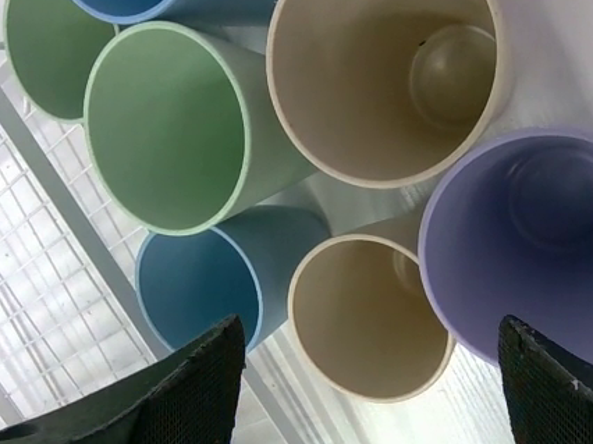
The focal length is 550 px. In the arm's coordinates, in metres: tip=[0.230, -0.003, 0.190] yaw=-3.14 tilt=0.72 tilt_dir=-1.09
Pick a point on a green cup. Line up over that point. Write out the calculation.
Green cup: at (191, 148)
Spot straight below the gripper: (429, 270)
Offset right in the image ≈ -0.144 m
Offset up in the image ≈ 0.039 m
Image right, in the arm's axes = (cos(yaw), sin(yaw)) = (cos(-3.14), sin(-3.14)) = (-1.000, -0.002)
Image up, in the arm's axes = (-sin(yaw), cos(yaw)) = (0.002, -1.000)
Move = offset right · image right + offset up · image up = -0.144 · (-1.000, -0.002) + 0.039 · (0.002, -1.000) = (0.144, -0.039) m
New position = tip + move = (0.230, -0.003) + (0.144, -0.039) = (0.374, -0.042) m
Length of the move = √(0.144² + (-0.039)²) = 0.149 m
Lined up to begin with (within 0.02 m)? 0.149 ≥ 0.02, so no
